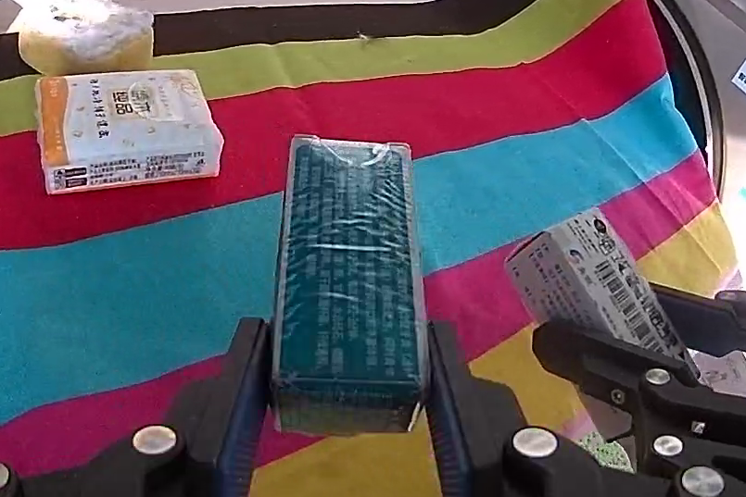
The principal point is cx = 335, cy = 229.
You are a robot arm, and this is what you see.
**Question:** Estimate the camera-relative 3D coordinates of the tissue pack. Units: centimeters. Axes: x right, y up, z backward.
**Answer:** (-8.3, 2.7, -20.9)

